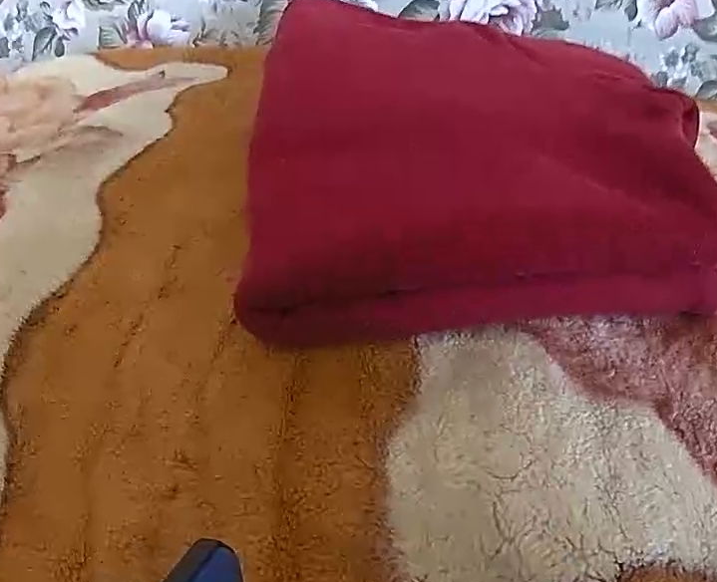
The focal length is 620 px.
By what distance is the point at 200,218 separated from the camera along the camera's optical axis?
271 mm

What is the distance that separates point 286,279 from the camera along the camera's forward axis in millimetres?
190

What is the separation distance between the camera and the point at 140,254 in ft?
0.817

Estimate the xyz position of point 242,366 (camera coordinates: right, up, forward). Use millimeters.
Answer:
(-39, -24, 200)

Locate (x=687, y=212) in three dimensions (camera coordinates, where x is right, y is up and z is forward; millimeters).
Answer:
(113, 31, 193)

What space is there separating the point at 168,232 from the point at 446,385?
0.470 ft

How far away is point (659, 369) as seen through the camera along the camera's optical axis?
19.9 cm

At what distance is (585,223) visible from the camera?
0.624ft

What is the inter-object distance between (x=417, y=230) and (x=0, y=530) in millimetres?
161

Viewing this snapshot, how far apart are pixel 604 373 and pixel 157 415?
0.150 metres

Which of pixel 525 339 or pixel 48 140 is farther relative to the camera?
pixel 48 140

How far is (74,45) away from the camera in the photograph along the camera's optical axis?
0.486 metres

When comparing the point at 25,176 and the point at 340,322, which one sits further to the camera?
the point at 25,176

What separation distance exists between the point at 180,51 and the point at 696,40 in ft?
1.416

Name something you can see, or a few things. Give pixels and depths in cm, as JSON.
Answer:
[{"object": "brown plush blanket", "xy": [264, 452], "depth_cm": 17.6}, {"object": "dark red garment", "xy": [474, 183], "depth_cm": 20.4}]

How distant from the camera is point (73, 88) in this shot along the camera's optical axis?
0.419m

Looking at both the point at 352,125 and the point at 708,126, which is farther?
the point at 708,126

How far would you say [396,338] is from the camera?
0.203 meters
